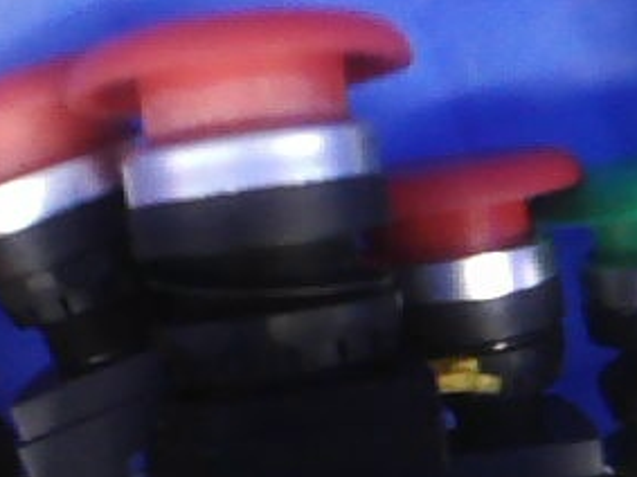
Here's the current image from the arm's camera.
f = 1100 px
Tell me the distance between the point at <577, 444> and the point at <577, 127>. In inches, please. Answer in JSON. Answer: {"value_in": 1.9}
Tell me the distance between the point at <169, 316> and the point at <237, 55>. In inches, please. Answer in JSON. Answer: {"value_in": 1.2}
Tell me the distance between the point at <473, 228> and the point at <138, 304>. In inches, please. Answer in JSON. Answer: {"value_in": 1.7}
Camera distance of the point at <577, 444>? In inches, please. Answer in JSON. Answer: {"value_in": 5.6}
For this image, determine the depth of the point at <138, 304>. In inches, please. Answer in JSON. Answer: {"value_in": 5.6}
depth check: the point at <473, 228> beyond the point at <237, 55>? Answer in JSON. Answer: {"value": true}
